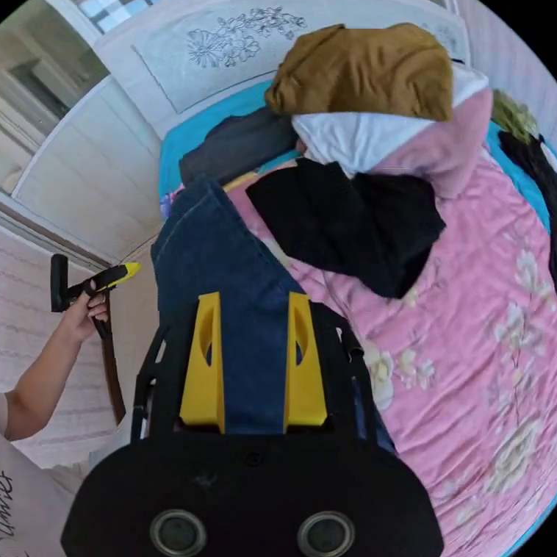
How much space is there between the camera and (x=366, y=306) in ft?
0.945

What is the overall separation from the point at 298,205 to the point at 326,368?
299 mm

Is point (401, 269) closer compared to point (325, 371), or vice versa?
point (325, 371)

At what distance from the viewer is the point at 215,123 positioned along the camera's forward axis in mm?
548

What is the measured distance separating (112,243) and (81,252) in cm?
23.9

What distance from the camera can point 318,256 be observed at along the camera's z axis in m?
0.316

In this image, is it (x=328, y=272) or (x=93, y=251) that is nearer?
(x=328, y=272)

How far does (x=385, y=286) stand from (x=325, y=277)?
9.1cm

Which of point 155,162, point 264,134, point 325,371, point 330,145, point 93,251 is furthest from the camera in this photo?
point 93,251

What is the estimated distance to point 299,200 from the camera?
33.1 centimetres

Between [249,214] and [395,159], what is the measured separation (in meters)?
0.286

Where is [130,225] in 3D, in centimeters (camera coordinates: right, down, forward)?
(-93.5, -35.7, 107.9)

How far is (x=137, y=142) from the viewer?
698 millimetres

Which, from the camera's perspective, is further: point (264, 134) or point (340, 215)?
point (264, 134)

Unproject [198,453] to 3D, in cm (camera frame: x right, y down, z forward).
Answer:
(-1.9, 4.5, 3.8)

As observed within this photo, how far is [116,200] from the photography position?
2.912 feet

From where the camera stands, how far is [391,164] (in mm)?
303

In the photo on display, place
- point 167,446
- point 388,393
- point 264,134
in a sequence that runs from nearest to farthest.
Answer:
1. point 167,446
2. point 388,393
3. point 264,134

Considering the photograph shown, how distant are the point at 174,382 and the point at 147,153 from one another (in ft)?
3.733

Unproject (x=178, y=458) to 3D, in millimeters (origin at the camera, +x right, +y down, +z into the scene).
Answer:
(-24, 46, 36)

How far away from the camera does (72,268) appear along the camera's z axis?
3.027 feet

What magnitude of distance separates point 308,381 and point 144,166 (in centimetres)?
118.9

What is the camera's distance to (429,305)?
271 millimetres
